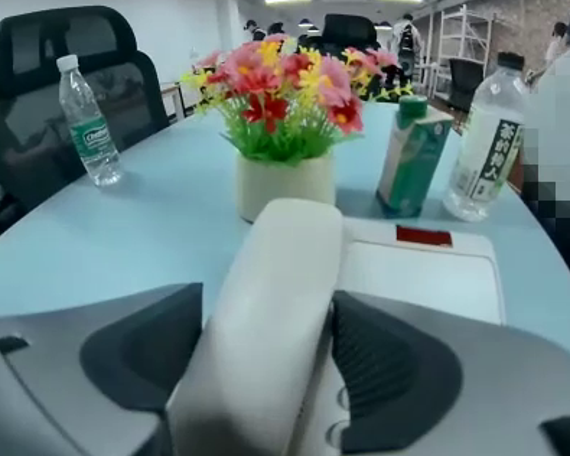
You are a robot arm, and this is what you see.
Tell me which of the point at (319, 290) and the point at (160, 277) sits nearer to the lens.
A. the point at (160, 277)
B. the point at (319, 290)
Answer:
B. the point at (319, 290)
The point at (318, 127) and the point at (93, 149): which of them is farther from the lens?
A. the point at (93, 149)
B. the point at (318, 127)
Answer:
A. the point at (93, 149)
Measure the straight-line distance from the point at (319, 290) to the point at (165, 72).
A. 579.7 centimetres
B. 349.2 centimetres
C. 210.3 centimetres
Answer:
B. 349.2 centimetres
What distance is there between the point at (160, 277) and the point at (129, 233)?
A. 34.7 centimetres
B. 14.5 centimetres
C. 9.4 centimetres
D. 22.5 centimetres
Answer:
C. 9.4 centimetres
